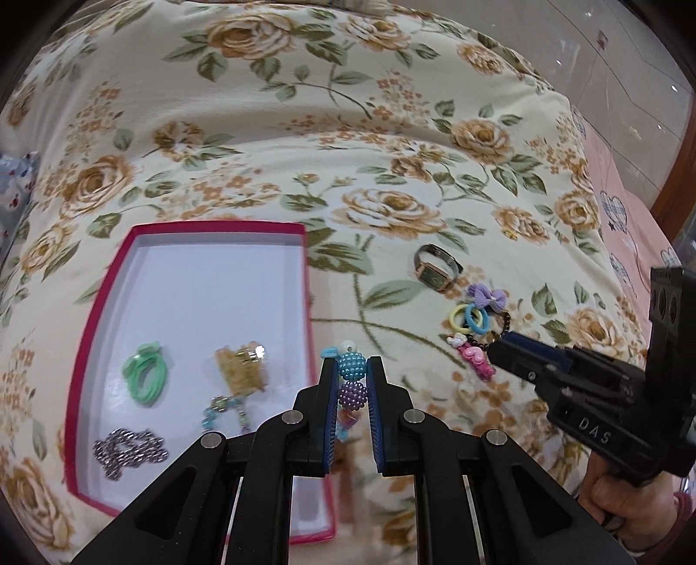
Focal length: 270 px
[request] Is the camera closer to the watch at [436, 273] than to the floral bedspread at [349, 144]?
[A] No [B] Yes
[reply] B
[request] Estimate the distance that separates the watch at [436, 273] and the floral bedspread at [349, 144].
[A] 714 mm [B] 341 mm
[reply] B
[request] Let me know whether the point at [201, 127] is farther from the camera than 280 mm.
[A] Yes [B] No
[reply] A
